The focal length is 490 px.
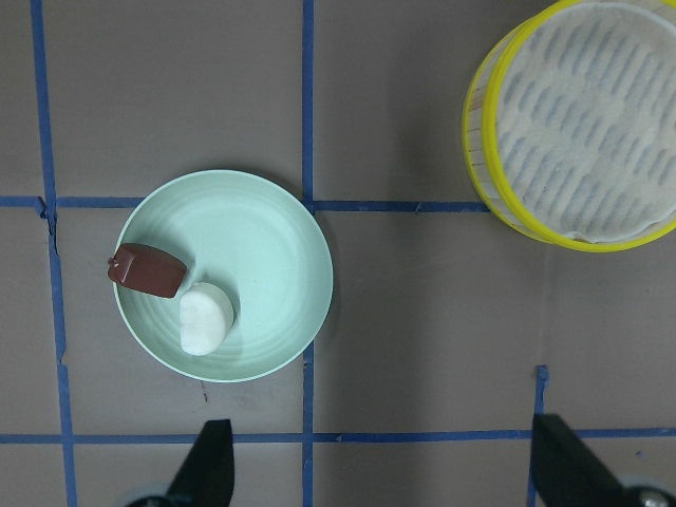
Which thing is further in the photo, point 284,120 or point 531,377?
point 531,377

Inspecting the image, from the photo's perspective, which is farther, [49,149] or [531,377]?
[531,377]

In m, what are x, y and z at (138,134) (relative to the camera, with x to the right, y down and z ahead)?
(-0.187, -0.112, 0.453)

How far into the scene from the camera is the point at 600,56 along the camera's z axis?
431mm

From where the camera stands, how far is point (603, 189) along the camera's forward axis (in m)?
0.447

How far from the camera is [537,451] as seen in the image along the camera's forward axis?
14.3 centimetres

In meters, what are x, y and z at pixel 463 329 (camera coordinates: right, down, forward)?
(0.124, 0.074, 0.495)

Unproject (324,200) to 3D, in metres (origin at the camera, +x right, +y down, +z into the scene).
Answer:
(-0.015, -0.053, 0.470)

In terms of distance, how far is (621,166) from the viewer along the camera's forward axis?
447 millimetres

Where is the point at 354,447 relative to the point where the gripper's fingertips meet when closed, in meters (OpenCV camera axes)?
(0.002, 0.142, 0.349)

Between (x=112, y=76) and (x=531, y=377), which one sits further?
(x=531, y=377)

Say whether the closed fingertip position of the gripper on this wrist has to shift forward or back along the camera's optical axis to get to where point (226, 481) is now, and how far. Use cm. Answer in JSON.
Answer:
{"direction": "back", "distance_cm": 2.0}

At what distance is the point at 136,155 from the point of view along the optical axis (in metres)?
0.456

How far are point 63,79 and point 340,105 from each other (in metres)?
0.252

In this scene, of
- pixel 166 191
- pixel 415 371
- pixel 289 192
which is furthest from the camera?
pixel 415 371

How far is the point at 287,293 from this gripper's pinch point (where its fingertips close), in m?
0.324

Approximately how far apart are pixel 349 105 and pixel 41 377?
401 millimetres

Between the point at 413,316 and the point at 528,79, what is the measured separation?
0.242m

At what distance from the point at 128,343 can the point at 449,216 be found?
13.34 inches

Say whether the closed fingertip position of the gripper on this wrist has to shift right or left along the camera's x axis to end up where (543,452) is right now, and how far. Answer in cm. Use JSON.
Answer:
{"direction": "right", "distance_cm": 4.5}

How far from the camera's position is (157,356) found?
0.457m

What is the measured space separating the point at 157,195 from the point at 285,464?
29.9 centimetres

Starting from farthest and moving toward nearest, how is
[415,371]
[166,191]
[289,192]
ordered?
[415,371], [289,192], [166,191]

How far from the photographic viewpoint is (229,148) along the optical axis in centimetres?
45.9

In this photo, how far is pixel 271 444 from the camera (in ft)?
1.655

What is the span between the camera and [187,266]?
0.469m

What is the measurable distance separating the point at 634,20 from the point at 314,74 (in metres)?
0.284
